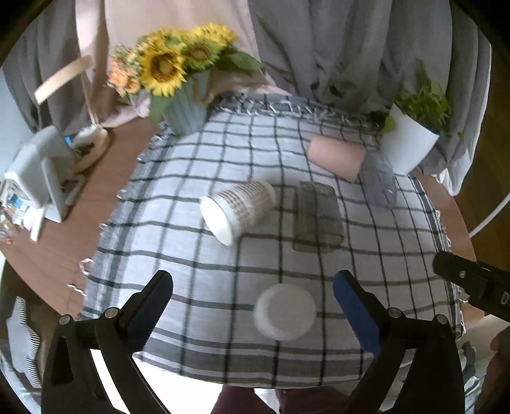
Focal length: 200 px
[request] Verify: width of the houndstooth paper cup at column 231, row 211 > 1 inch? (yes/no)
[reply] yes
[request] I need the length of the houndstooth paper cup at column 231, row 211. Use inches. Leave out the unit.
[reply] 4.2
[request] Along the viewing direction, how far away is the houndstooth paper cup at column 231, row 211 (inches)? Leave out the unit.
[reply] 9.4
[request] Compare the depth of the white cup at column 286, row 312 and the plant at column 163, row 59. Which is farther?
[reply] plant
[request] Find the distance between the checked cloth and the camera. Use inches. Leave out the unit.
[reply] 8.3
[request] What is the true 3D distance from the checked cloth at column 206, row 335 to the white cup at column 286, row 312 (inches)? Leave out the unit.
[reply] 4.4
